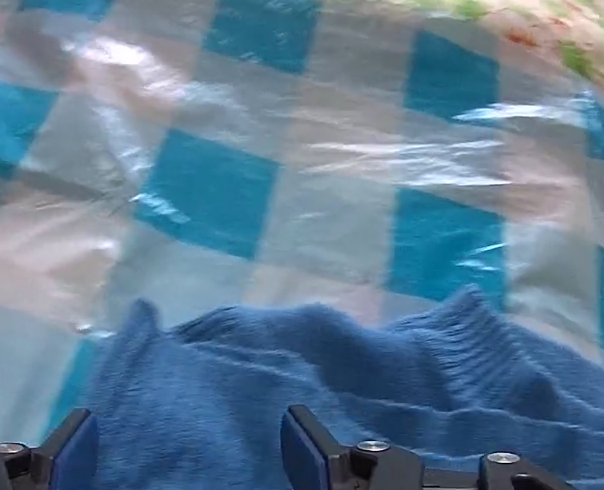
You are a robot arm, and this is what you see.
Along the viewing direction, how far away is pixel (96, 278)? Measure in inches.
8.6 in
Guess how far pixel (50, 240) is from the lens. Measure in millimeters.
221 mm
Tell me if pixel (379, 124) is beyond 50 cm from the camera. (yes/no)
no
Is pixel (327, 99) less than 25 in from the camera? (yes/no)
yes
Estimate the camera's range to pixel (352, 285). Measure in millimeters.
244 mm
